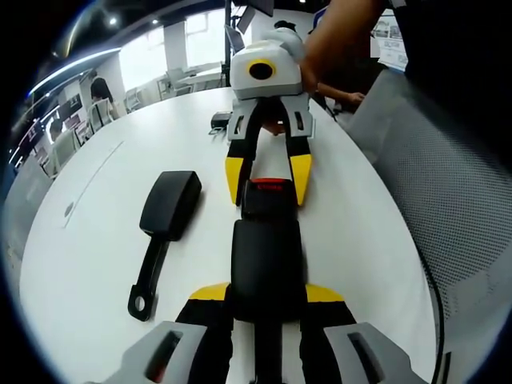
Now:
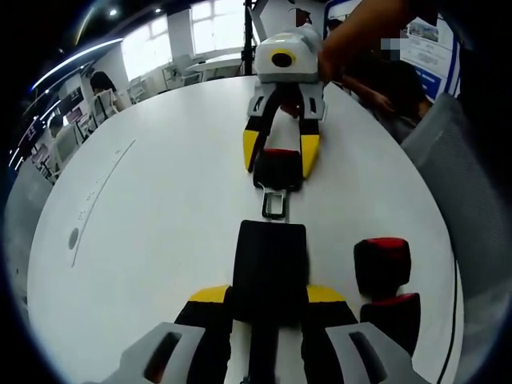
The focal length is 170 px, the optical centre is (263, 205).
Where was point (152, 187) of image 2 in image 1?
[128, 167]
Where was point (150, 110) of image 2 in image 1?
[139, 117]
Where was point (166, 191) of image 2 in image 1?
[135, 168]
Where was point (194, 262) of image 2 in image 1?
[139, 204]
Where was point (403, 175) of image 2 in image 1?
[333, 147]
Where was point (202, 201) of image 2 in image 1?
[155, 171]
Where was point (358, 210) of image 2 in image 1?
[264, 169]
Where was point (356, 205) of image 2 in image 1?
[263, 166]
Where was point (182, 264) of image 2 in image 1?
[132, 206]
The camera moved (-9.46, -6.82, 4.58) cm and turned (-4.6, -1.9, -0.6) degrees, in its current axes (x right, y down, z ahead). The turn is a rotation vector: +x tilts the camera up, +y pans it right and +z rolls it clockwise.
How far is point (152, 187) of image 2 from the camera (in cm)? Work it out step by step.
Same point in image 1: (128, 167)
Lens distortion: too large to triangulate
Depth by eye ≈ 19.1 cm
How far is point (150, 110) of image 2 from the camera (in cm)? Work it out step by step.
Same point in image 1: (139, 117)
Lens distortion: too large to triangulate
Depth by eye ≈ 41.1 cm
